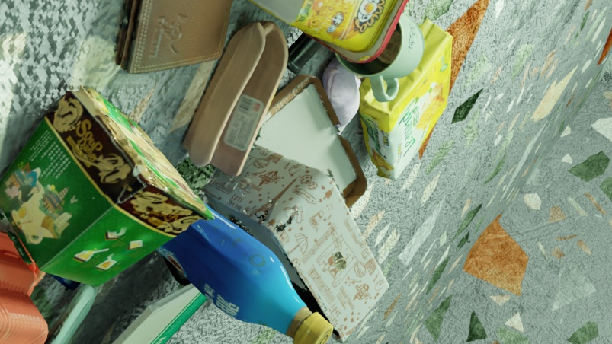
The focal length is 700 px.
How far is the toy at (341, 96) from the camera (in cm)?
85.5
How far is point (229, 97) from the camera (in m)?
0.611
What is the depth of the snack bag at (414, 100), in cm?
100.9
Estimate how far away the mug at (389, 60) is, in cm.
81.2
